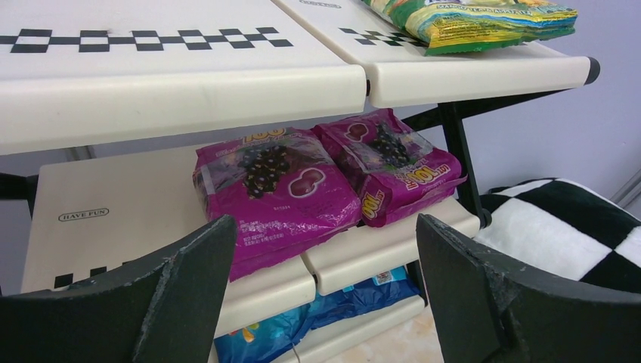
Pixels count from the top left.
In this photo, the way the top tier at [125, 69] must go, left or right, to reach the purple bag at [270, 181] is right.
In terms of distance from the viewer, the top tier is, compared with the purple bag at [270, 181], closer.
Sliding the top tier over to the purple bag at [270, 181] would move it in the image in this vertical direction: down.
